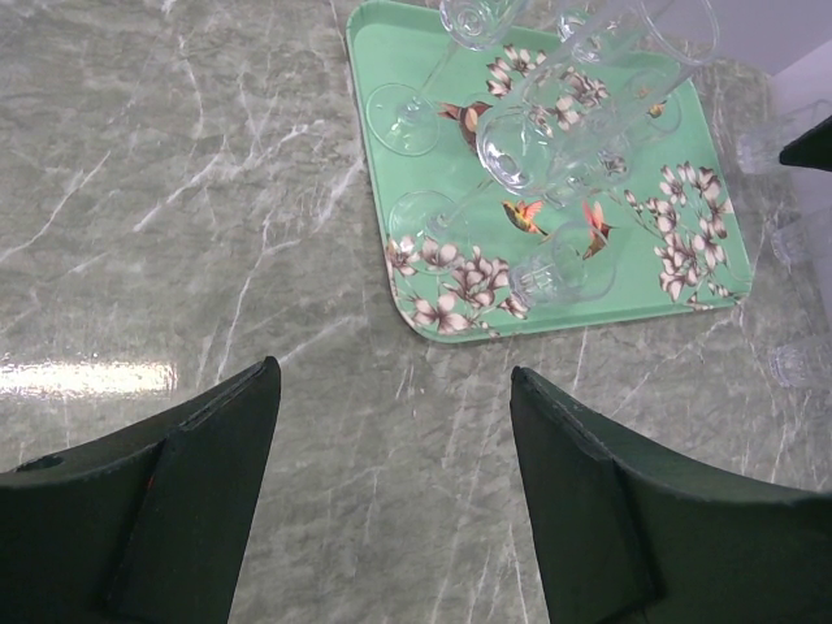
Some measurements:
- Would you say the tray at x=397, y=42 is less than 30 cm from the gripper's fingertips?
[a] No [b] Yes
- [a] No
